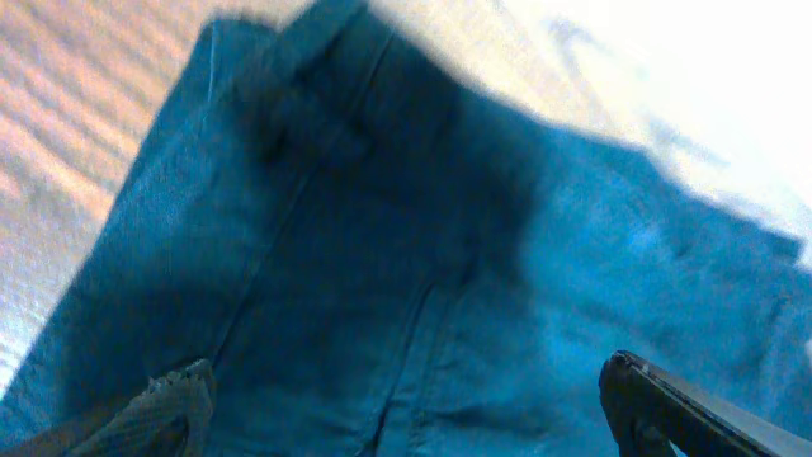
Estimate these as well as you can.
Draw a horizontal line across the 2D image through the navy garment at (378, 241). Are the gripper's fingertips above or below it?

Below.

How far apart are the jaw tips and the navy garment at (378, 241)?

10 cm.

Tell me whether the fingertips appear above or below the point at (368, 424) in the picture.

Above.

